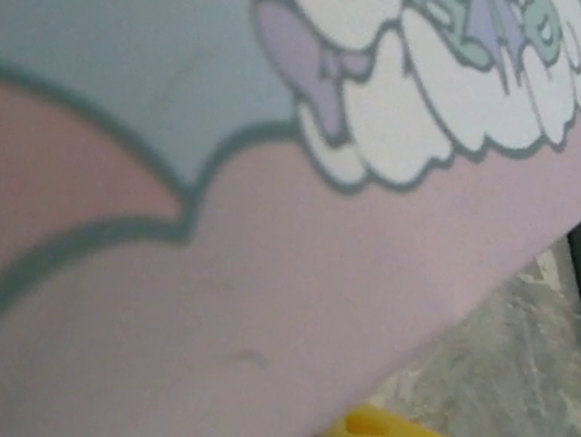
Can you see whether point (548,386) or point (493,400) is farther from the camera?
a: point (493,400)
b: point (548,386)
b
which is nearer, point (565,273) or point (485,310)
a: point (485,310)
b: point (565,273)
a
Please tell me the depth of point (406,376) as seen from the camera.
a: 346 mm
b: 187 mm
b
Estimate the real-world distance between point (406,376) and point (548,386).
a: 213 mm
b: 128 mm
b
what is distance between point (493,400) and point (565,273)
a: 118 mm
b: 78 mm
a
